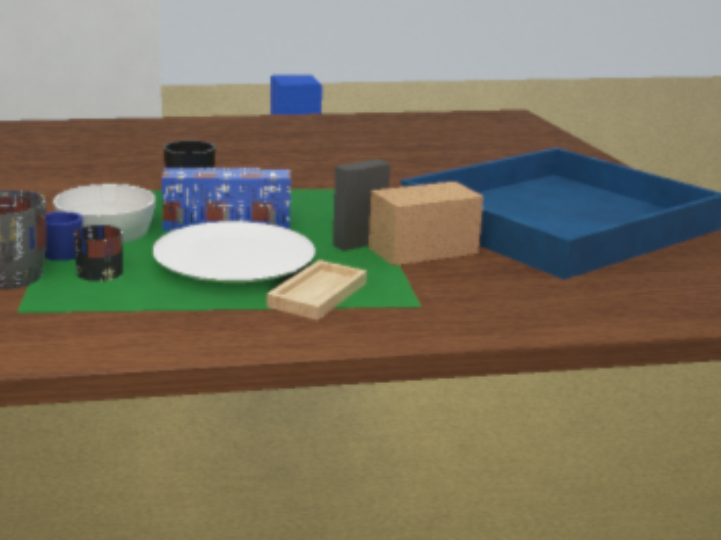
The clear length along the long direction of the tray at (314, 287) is 96 millimeters.
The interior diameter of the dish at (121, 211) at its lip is 115 millimeters.
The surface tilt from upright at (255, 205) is 0°.
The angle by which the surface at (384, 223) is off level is 90°.
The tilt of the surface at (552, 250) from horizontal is 90°.
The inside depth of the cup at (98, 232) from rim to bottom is 39 millimeters.
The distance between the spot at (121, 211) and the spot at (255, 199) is 177 millimeters.
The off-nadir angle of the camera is 68°.
